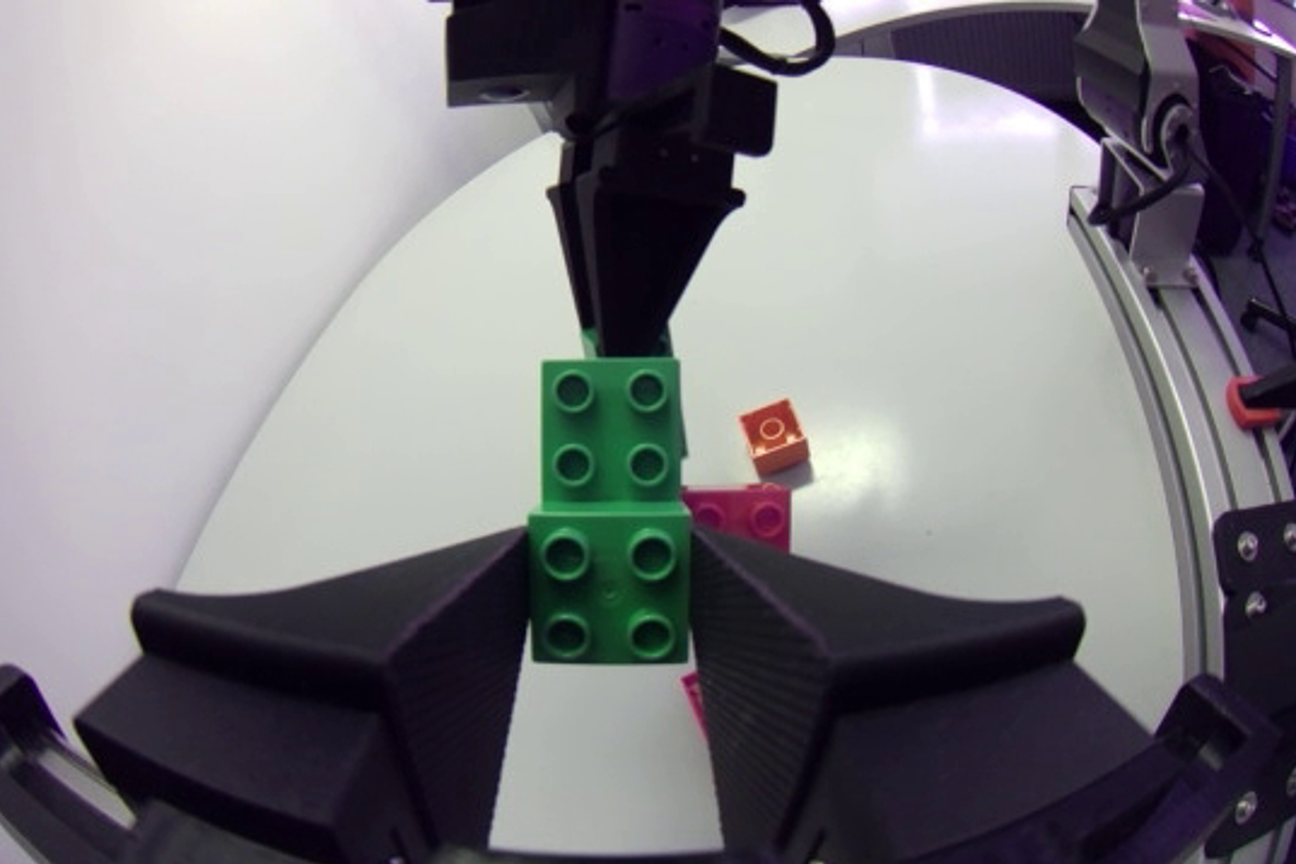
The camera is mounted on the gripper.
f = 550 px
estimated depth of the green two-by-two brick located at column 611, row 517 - 10 centimeters
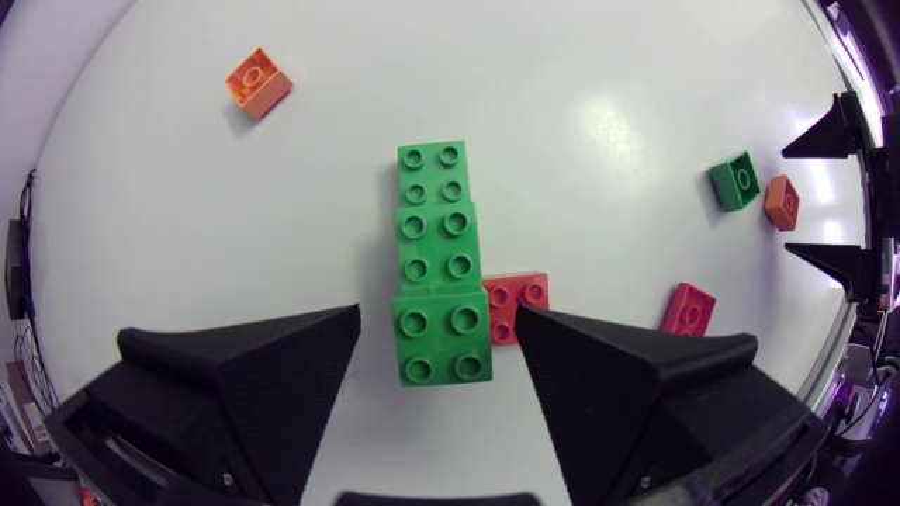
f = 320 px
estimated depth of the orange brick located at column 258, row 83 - 15 centimeters
